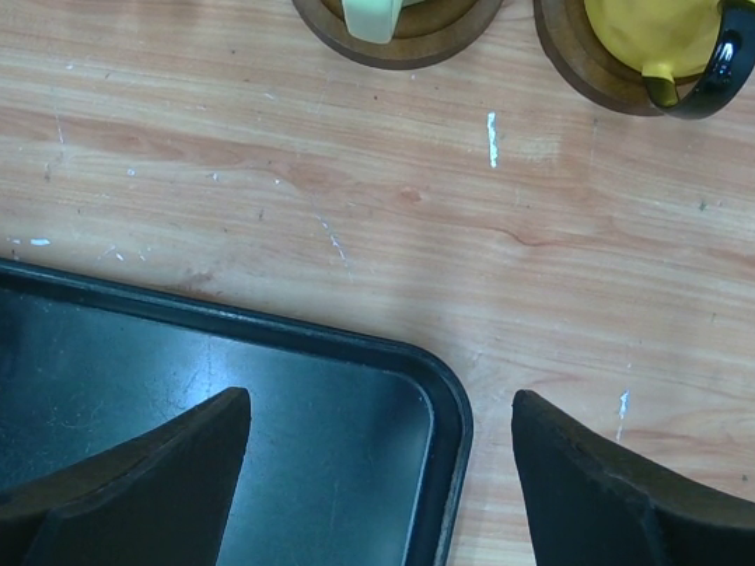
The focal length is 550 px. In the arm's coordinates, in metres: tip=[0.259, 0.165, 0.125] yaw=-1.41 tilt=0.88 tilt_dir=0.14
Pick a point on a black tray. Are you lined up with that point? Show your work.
Black tray: at (74, 363)
Where the gripper would land if lowered vertically: (381, 376)
Offset right in the picture: about -0.144 m
Offset up in the picture: about 0.006 m
Picture right, in the arm's axes = (cos(yaw), sin(yaw)) = (cos(-1.41), sin(-1.41)) = (0.160, -0.987)
Picture up, in the arm's axes = (-sin(yaw), cos(yaw)) = (0.987, 0.160)
Move = offset right * picture right + offset up * picture up = -0.144 * (0.160, -0.987) + 0.006 * (0.987, 0.160) = (-0.017, 0.143) m
Target = tip + move = (0.259, 0.165) + (-0.017, 0.143) = (0.242, 0.308) m
Distance to move = sqrt((-0.017)^2 + 0.143^2) = 0.144 m
Lined up (within 0.02 m)? 0.144 >= 0.02, so no
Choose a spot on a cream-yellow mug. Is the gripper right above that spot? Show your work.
Cream-yellow mug: at (673, 41)
Where the gripper would land if lowered vertically: (381, 376)
Offset right in the picture: about 0.117 m
Offset up in the picture: about 0.137 m
Picture right, in the arm's axes = (cos(yaw), sin(yaw)) = (cos(-1.41), sin(-1.41)) = (0.160, -0.987)
Picture up, in the arm's axes = (-sin(yaw), cos(yaw)) = (0.987, 0.160)
Move = offset right * picture right + offset up * picture up = 0.117 * (0.160, -0.987) + 0.137 * (0.987, 0.160) = (0.154, -0.094) m
Target = tip + move = (0.259, 0.165) + (0.154, -0.094) = (0.413, 0.071) m
Distance to move = sqrt(0.154^2 + (-0.094)^2) = 0.180 m
Lined up (within 0.02 m)? 0.180 >= 0.02, so no
